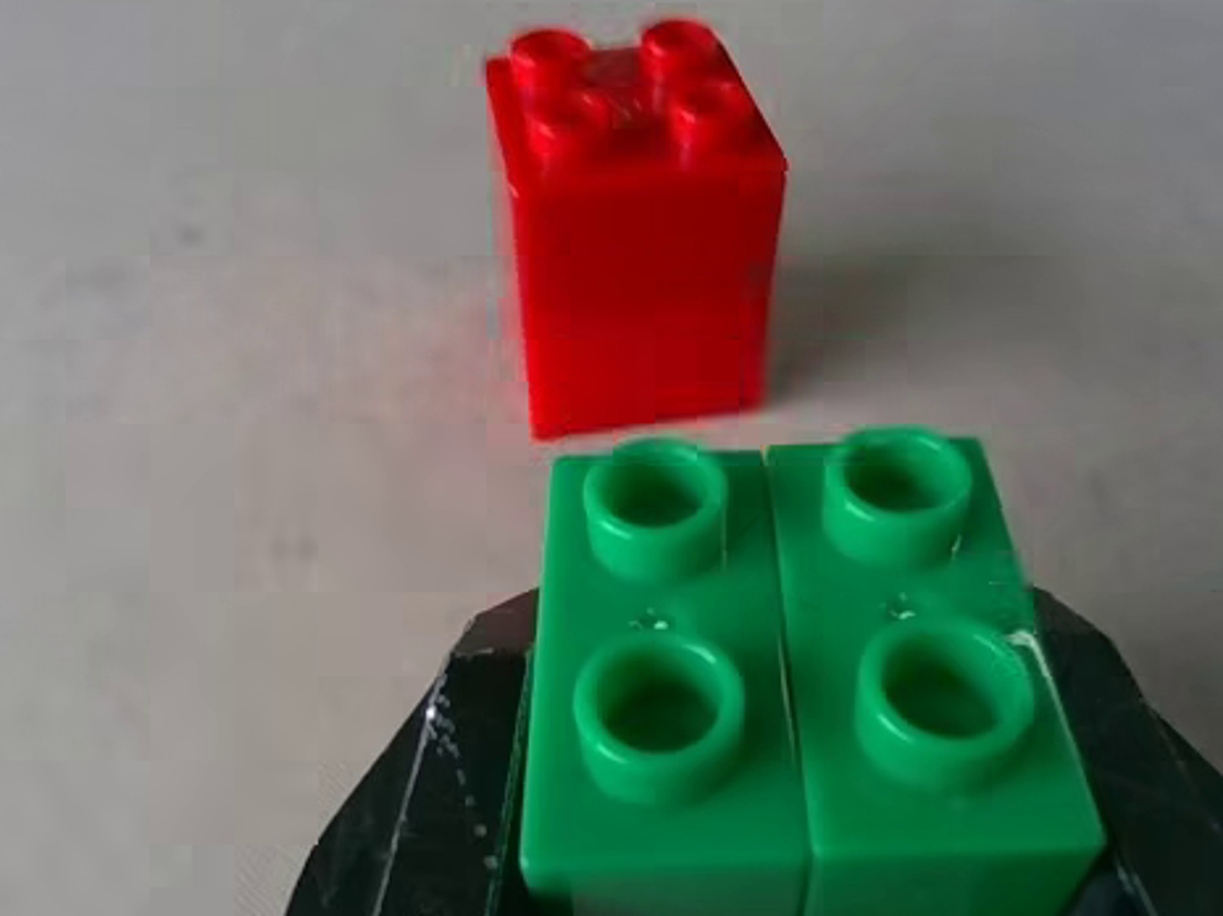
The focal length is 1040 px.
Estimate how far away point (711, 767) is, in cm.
6.1
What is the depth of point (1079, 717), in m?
0.070
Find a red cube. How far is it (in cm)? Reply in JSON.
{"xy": [637, 225], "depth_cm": 12.0}
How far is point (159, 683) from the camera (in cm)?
12.0
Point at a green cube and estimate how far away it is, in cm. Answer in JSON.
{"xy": [798, 735], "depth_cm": 6.5}
